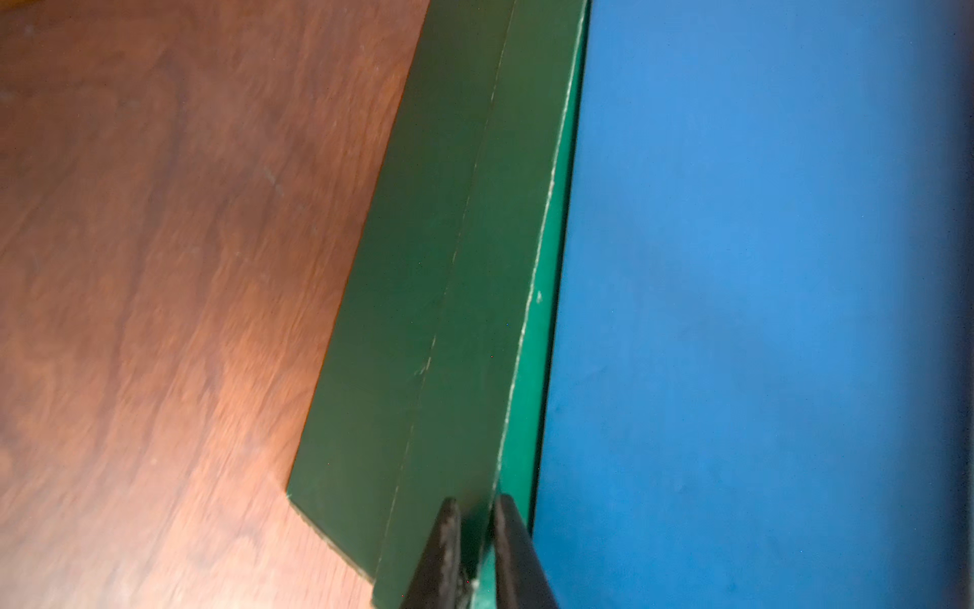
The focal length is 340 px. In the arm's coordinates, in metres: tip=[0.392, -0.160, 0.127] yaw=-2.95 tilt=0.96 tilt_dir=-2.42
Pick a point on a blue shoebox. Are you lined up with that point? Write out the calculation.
Blue shoebox: at (738, 316)
Going straight down, the gripper lands at: (370, 450)
Error right in the picture ~ 0.041 m
Error up in the picture ~ 0.050 m
Picture right, in the arm's axes = (cos(yaw), sin(yaw)) = (cos(-2.95), sin(-2.95)) = (-0.982, -0.190)
Picture up, in the arm's axes = (-sin(yaw), cos(yaw)) = (0.190, -0.982)
Move = error right * picture right + error up * picture up = 0.041 * (-0.982, -0.190) + 0.050 * (0.190, -0.982) = (-0.031, -0.057) m
Target = tip + move = (0.392, -0.160) + (-0.031, -0.057) = (0.361, -0.217) m
Distance to move = sqrt((-0.031)**2 + (-0.057)**2) = 0.065 m
Lined up (within 0.02 m)? 0.065 >= 0.02, so no
